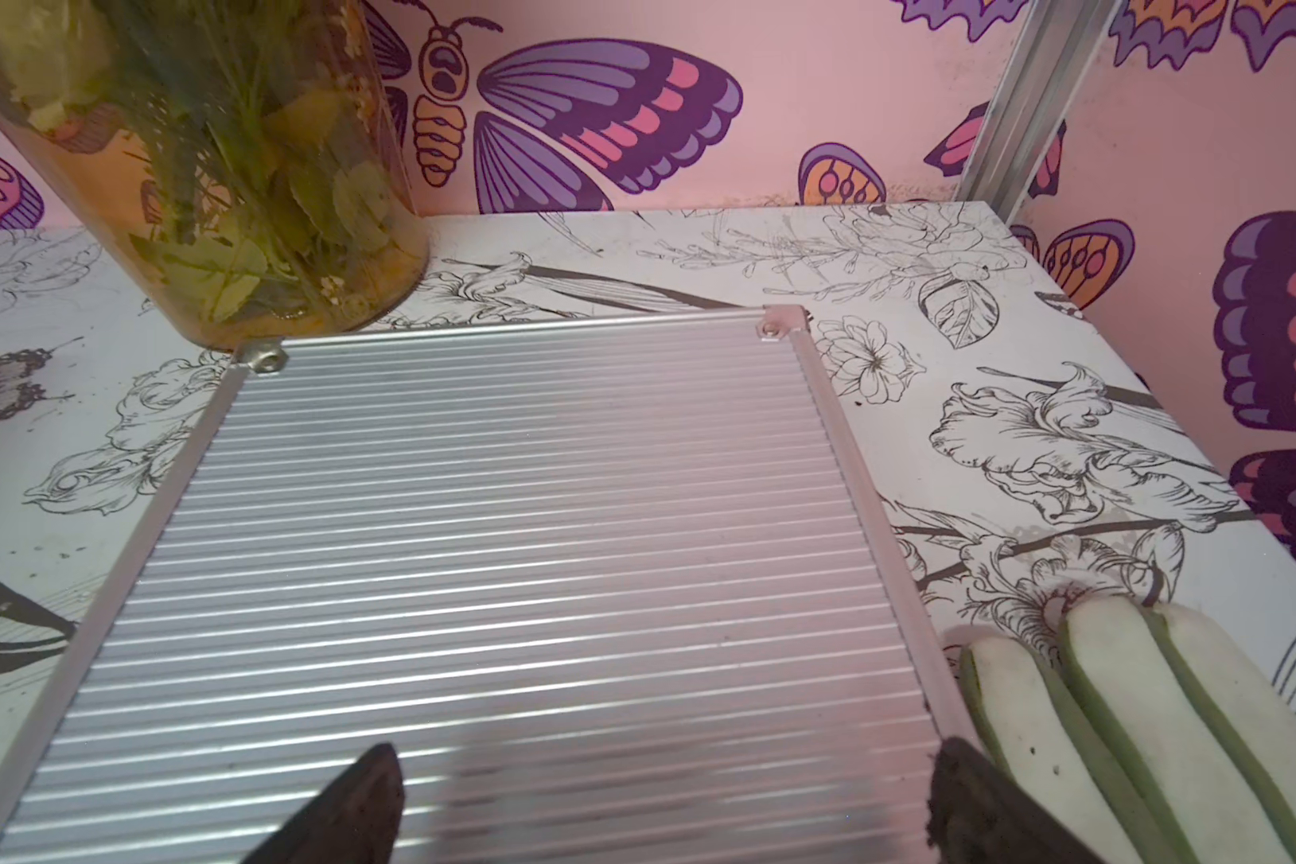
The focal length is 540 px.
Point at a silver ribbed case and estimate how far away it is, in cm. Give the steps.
Pixel: (533, 551)
Endpoints: (80, 630), (931, 630)
Size in pixels = 931 - 80 = 851 px
Real size ≈ 20.5 cm
Distance from the camera = focal length · real size / size in pixels = 540 · 20.5 / 851 = 13.0 cm
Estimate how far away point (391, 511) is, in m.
0.151
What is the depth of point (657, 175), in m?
0.403
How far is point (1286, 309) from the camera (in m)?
0.247
